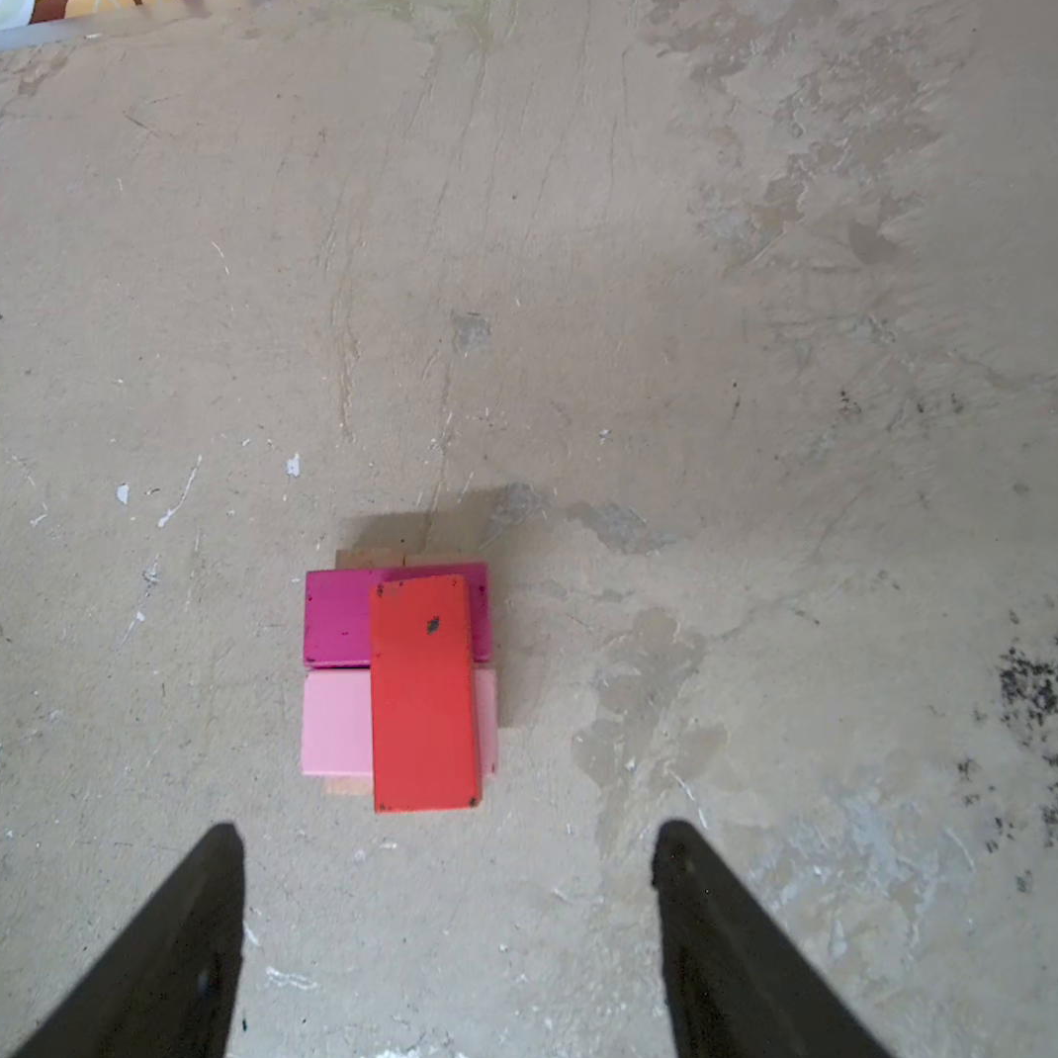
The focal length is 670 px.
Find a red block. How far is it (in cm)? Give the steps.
Pixel: (417, 611)
Opposite edges: (370, 695), (472, 691)
Size in pixels = sqrt((472 - 370)^2 + (695 - 691)^2) = 102 px
Real size: about 3.0 cm
Distance = focal length * real size / size in pixels = 670 * 3.0 / 102 = 19.7 cm
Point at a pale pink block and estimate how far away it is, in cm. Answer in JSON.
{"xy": [338, 710], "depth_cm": 20.7}
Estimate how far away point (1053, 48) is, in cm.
26.5
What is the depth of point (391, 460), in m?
0.258
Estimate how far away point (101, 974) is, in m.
0.068
